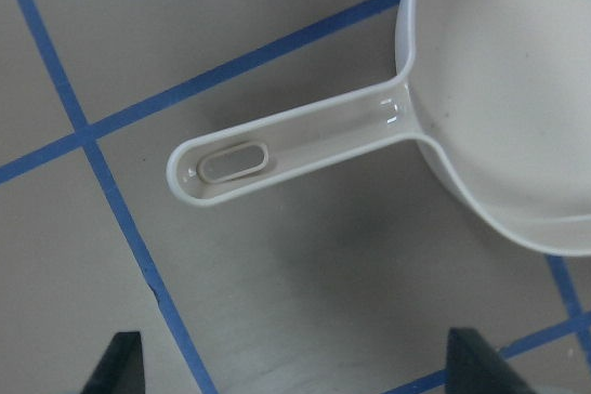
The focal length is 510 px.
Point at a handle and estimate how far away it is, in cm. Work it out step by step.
Position in the image: (225, 165)
Endpoints: (281, 113), (300, 174)
Size in the image = √((300 − 281)² + (174 − 113)²) = 64 px
True size ≈ 3.0 cm
Distance from the camera = focal length × true size / size in the image = 510 × 3.0 / 64 = 23.9 cm
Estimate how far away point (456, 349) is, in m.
0.136
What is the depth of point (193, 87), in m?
0.310
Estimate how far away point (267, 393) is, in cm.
33.6
